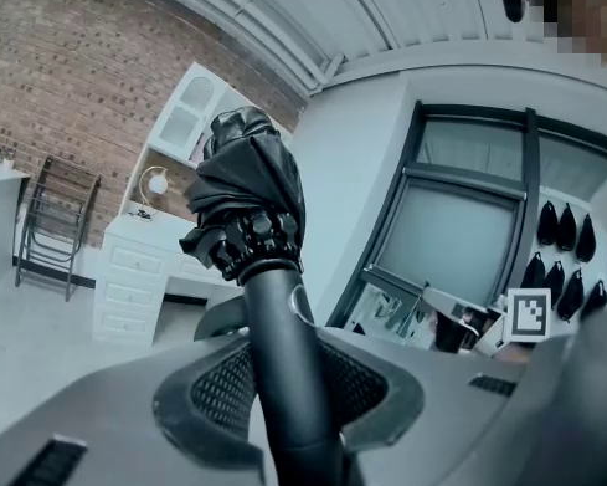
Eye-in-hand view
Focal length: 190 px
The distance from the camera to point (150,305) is 89.9 centimeters.
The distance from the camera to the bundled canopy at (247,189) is 10.3 centimeters.
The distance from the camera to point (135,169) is 87.4 centimeters.
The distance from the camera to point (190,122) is 98.8 centimeters.
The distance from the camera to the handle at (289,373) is 8.5 centimeters.
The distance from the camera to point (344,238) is 117.8 centimeters.
